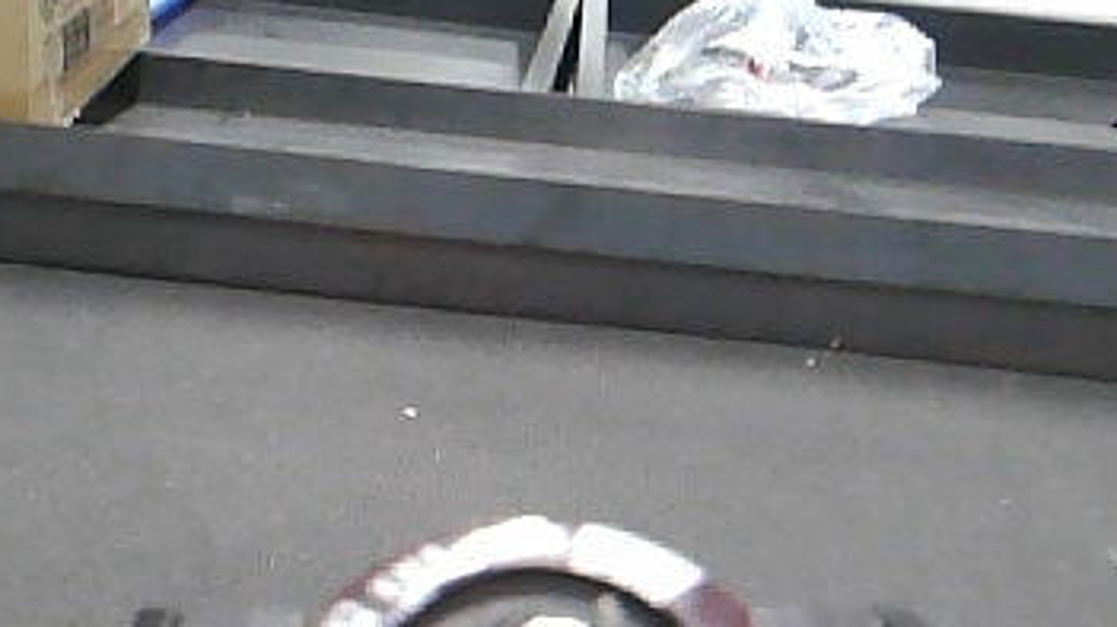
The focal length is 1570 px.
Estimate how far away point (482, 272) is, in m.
0.788
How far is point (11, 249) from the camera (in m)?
0.801
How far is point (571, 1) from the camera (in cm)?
161.9
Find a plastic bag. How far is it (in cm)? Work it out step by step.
Location: (752, 46)
Opposite edges: (658, 37), (933, 64)
Span in the image = √((933 - 658)² + (64 - 37)²) = 276 px
Actual span ≈ 26.1 cm
Depth = focal length × actual span / span in the image = 1570 × 26.1 / 276 = 148.5 cm
